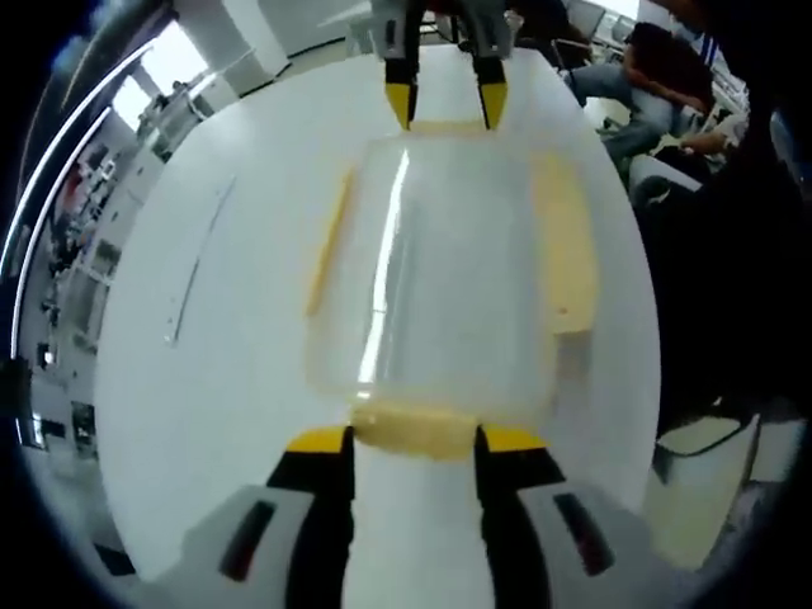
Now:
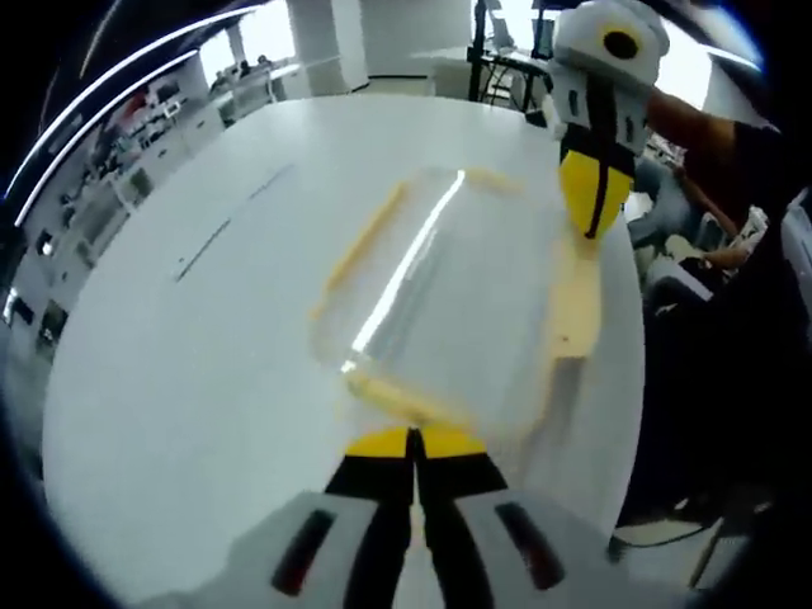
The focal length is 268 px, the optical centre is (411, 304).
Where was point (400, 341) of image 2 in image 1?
[397, 349]
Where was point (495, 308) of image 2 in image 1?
[484, 285]
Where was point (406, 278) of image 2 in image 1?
[387, 280]
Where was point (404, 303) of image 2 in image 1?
[389, 307]
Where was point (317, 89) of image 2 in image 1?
[241, 89]
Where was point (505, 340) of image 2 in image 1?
[502, 317]
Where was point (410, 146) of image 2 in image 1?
[349, 121]
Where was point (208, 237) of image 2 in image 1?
[182, 291]
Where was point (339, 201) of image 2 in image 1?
[292, 209]
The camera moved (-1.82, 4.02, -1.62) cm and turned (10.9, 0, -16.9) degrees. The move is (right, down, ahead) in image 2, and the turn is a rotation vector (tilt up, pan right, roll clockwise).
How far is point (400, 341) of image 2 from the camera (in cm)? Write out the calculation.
Match in image 1: (397, 349)
Lens distortion: small
With the camera's turn undone = (397, 349) rotated by (-10.9, 0, 16.9) degrees = (375, 397)
Disparity in y = 397 − 341 = 56 px
Pixels from centre = 397 − 304 = 93 px
Depth = (focal length × move down − pixels from centre × move ahead) ÷ disparity = (268 × 4.02 − 93 × (-1.62)) ÷ 56 = (1077.36 − (-150.66)) ÷ 56 = 1228.02 ÷ 56 = 21.9 cm
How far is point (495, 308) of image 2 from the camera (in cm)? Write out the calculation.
Match in image 1: (484, 285)
Lens distortion: small
With the camera's turn undone = (484, 285) rotated by (-10.9, 0, 16.9) degrees = (480, 358)
Disparity in y = 358 − 308 = 50 px
Pixels from centre = 358 − 304 = 54 px
Depth = (focal length × move down − pixels from centre × move ahead) ÷ disparity = (268 × 4.02 − 54 × (-1.62)) ÷ 50 = (1077.36 − (-87.48)) ÷ 50 = 1164.84 ÷ 50 = 23.3 cm
